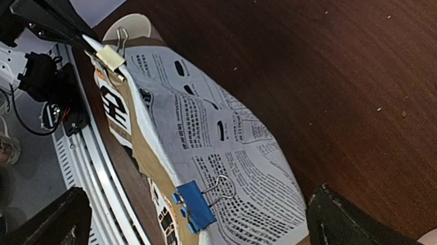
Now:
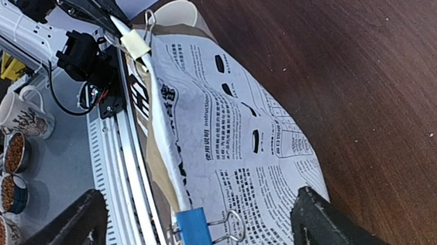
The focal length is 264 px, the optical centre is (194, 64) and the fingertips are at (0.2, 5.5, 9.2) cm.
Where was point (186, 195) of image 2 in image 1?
[178, 175]
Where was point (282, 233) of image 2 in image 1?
[257, 204]
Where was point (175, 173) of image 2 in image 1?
[167, 157]
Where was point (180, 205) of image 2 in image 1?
[174, 182]
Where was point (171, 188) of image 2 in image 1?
[163, 172]
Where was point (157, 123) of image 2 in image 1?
[143, 120]
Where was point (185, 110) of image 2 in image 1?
[160, 109]
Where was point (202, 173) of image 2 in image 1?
[181, 160]
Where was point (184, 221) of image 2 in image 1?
[183, 192]
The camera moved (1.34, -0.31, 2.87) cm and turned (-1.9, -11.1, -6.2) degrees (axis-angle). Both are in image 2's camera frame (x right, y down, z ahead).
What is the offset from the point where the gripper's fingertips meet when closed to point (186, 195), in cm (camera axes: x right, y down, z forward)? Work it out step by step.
In image 1: (178, 175)
Lens distortion: too large to triangulate
Estimated depth ≈ 10.5 cm
Right of the camera ≈ -0.3 cm
Down from the camera ≈ 5.7 cm
From the fingertips = (right, down, depth) − fingertips = (-0.3, 5.7, 10.5) − (0.2, 5.5, 9.2) = (-0.5, 0.2, 1.3) cm
Between the fingers? maybe
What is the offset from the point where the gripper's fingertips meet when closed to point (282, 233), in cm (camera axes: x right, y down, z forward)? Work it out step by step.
In image 1: (257, 204)
Lens distortion: too large to triangulate
Estimated depth ≈ 14.4 cm
Right of the camera ≈ 5.9 cm
Down from the camera ≈ 11.3 cm
From the fingertips = (right, down, depth) − fingertips = (5.9, 11.3, 14.4) − (0.2, 5.5, 9.2) = (5.7, 5.8, 5.2) cm
Between the fingers? no
